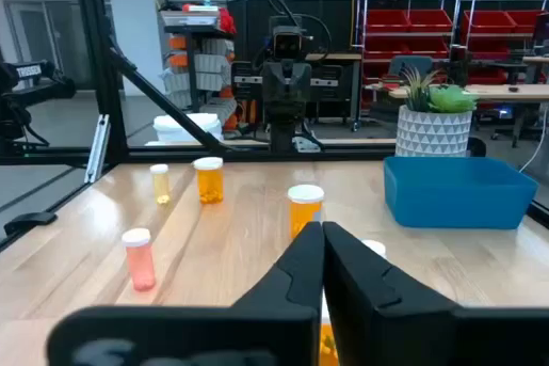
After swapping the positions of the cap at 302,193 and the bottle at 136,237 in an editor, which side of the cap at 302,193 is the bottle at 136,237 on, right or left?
Right.
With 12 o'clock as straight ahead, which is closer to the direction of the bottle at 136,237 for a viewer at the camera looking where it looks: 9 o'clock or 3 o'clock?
9 o'clock.
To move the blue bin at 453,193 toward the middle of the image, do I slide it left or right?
Left.
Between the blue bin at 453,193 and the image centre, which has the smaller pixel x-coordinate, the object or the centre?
The centre.
